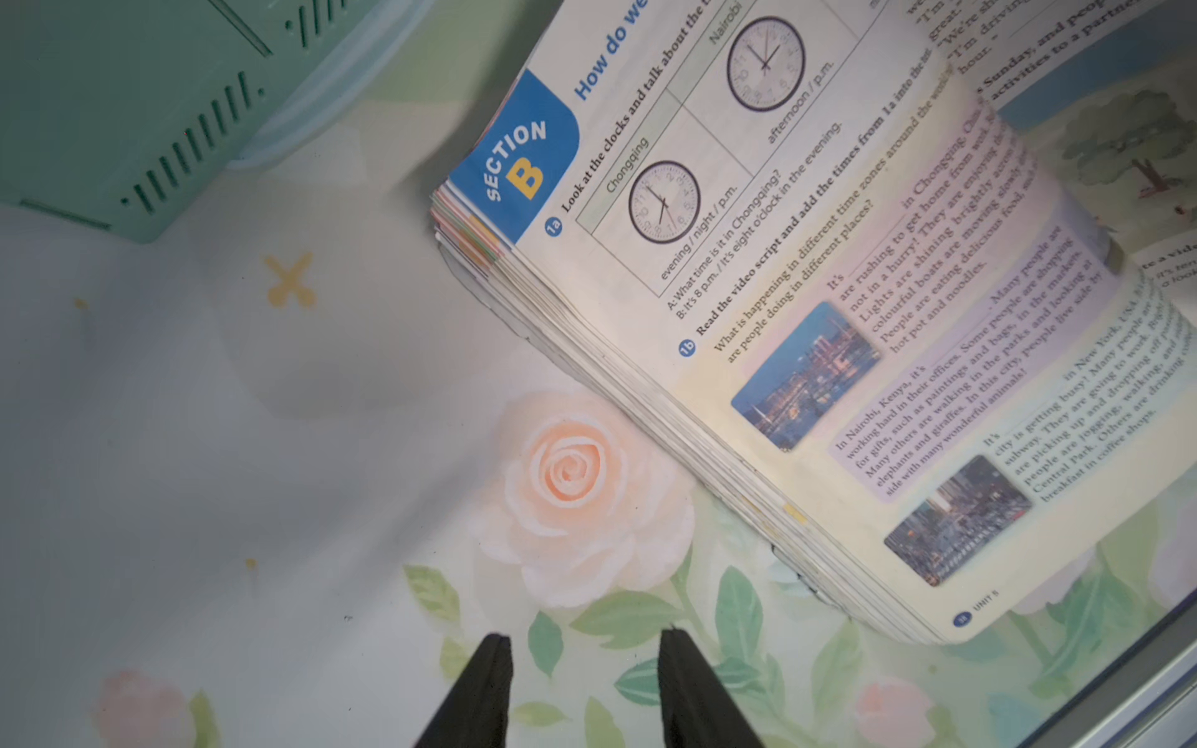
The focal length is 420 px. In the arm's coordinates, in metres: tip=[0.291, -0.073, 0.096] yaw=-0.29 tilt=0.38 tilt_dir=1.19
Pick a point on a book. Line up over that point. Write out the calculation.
Book: at (750, 206)
Where the gripper would land: (584, 490)
Gap right in the image ~ 0.054 m
Gap up in the image ~ 0.101 m
Image right, in the arm's axes = (cos(yaw), sin(yaw)) = (cos(-0.29), sin(-0.29)) = (0.958, -0.286)
Image up, in the arm's axes = (-sin(yaw), cos(yaw)) = (0.286, 0.958)
Move = gap right * image right + gap up * image up = 0.054 * (0.958, -0.286) + 0.101 * (0.286, 0.958) = (0.081, 0.081) m
Target = tip + move = (0.291, -0.073) + (0.081, 0.081) = (0.372, 0.008) m
Length of the move = sqrt(0.081**2 + 0.081**2) = 0.115 m
Lined up already (within 0.02 m)? 0.115 >= 0.02, so no
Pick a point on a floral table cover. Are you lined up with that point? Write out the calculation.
Floral table cover: at (318, 484)
Where the gripper would land: (584, 490)
Gap right in the image ~ -0.112 m
Gap up in the image ~ 0.004 m
Image right, in the arm's axes = (cos(yaw), sin(yaw)) = (cos(-0.29), sin(-0.29)) = (0.958, -0.286)
Image up, in the arm's axes = (-sin(yaw), cos(yaw)) = (0.286, 0.958)
Move = gap right * image right + gap up * image up = -0.112 * (0.958, -0.286) + 0.004 * (0.286, 0.958) = (-0.106, 0.036) m
Target = tip + move = (0.291, -0.073) + (-0.106, 0.036) = (0.185, -0.037) m
Length of the move = sqrt((-0.106)**2 + 0.036**2) = 0.112 m
Lined up (within 0.02 m)? 0.112 >= 0.02, so no
